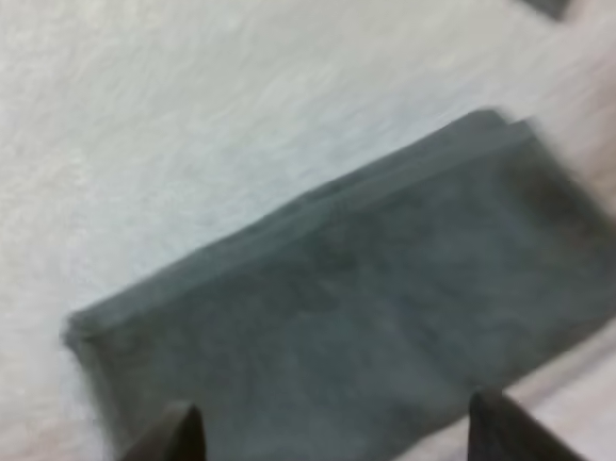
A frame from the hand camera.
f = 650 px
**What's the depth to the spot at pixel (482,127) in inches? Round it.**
15 in

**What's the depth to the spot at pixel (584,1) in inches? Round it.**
17 in

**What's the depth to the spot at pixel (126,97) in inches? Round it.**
14 in

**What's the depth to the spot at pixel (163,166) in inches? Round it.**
14 in

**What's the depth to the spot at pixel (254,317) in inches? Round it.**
13 in

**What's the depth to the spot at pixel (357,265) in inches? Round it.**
13 in

